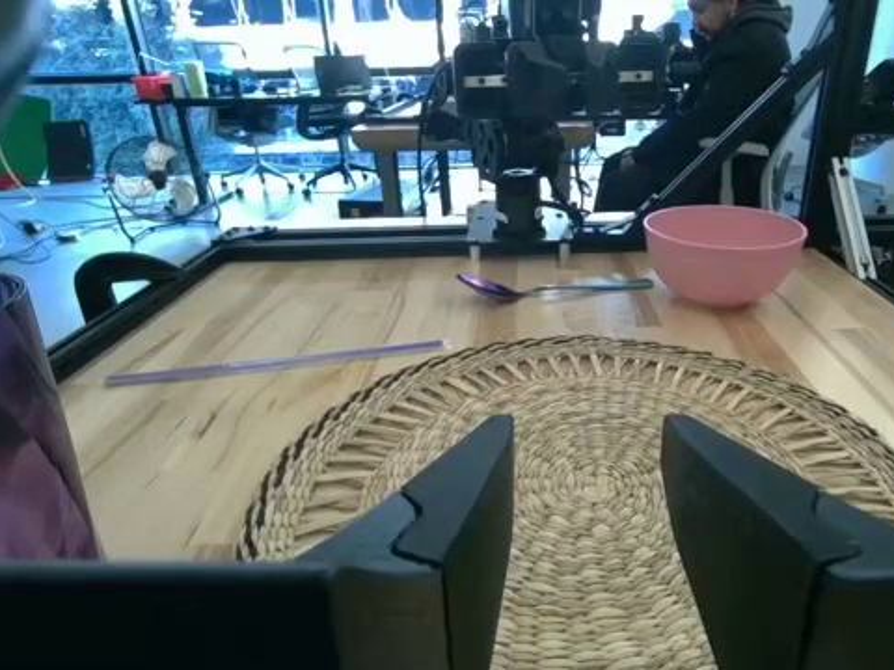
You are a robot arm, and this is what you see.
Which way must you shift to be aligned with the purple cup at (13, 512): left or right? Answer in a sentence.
With respect to the fingers, the purple cup at (13, 512) is located on the left.
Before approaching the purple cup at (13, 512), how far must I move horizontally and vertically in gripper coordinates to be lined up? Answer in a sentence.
The alignment correction needed for the purple cup at (13, 512) in the end effector's frame is 20.9 cm left and 8.4 cm down.
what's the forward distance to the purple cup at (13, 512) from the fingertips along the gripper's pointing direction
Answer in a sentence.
The approach-axis offset between the TCP and the purple cup at (13, 512) is 9.3 cm.
